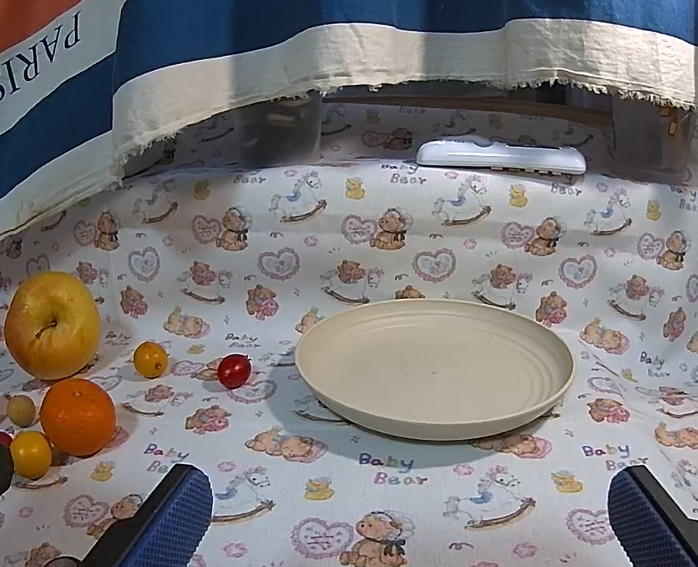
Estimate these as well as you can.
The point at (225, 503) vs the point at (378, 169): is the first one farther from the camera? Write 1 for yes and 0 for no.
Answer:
0
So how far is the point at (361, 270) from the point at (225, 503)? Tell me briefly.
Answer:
Somewhere around 23.8 centimetres.
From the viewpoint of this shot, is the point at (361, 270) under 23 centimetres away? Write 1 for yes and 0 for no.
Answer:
0
